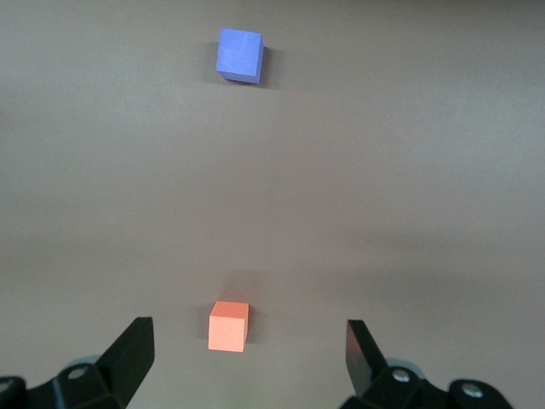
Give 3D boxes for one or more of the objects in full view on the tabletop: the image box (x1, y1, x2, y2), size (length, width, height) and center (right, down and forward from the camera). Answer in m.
orange cube: [209, 301, 249, 352]; [0.067, 0.062, 0.059]; [-0.075, 0.212, 0.587] m

